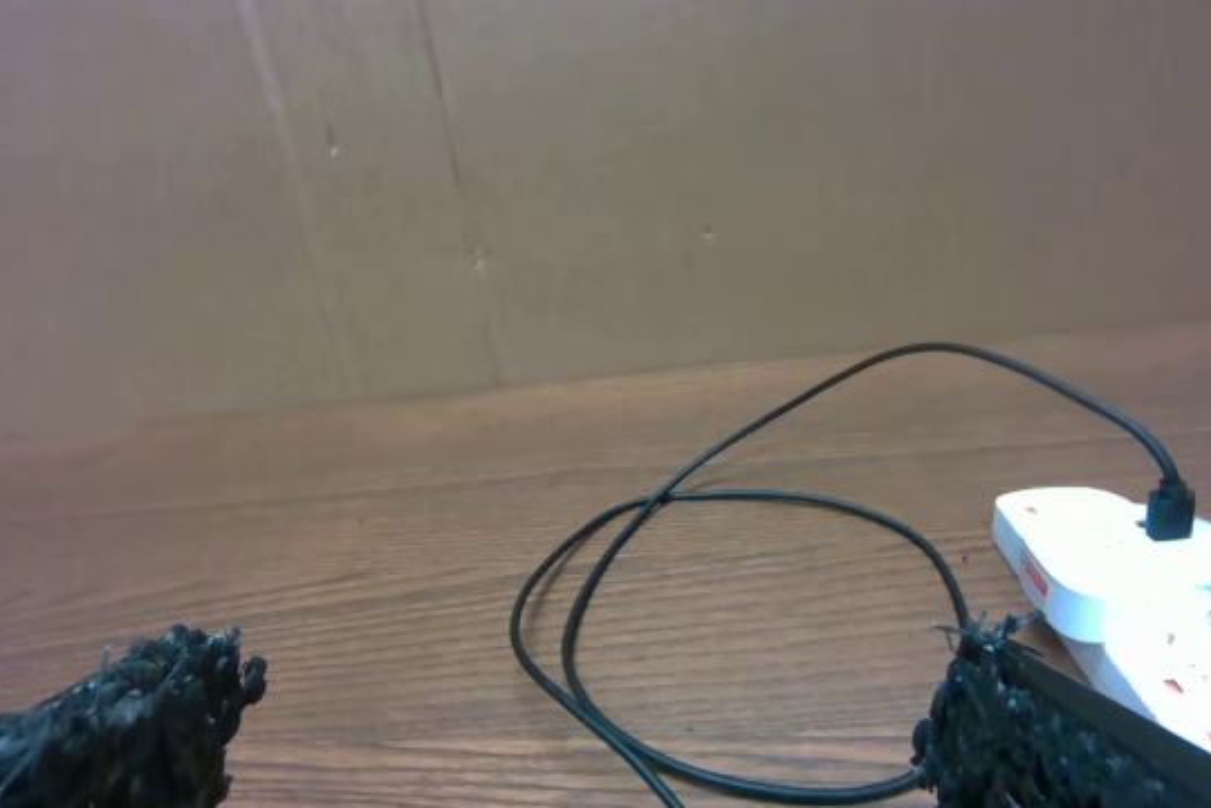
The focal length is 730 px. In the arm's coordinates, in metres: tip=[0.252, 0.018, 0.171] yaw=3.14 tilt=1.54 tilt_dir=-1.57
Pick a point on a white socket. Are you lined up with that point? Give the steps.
White socket: pixel (1142, 600)
Where the gripper would land if lowered vertically: below the picture
Gap right in the picture ~ 0.182 m
Gap up in the picture ~ 0.138 m
Picture right, in the arm's axes = (cos(yaw), sin(yaw)) = (cos(3.14), sin(3.14)) = (-1.000, 0.002)
Picture up, in the arm's axes = (-sin(yaw), cos(yaw)) = (-0.002, -1.000)
Move = gap right * picture right + gap up * picture up = 0.182 * (-1.000, 0.002) + 0.138 * (-0.002, -1.000) = (-0.182, -0.138) m
New position = tip + move = (0.252, 0.018) + (-0.182, -0.138) = (0.070, -0.120) m
Length of the move = sqrt((-0.182)**2 + (-0.138)**2) = 0.228 m
Lined up (within 0.02 m)? 0.228 >= 0.02, so no
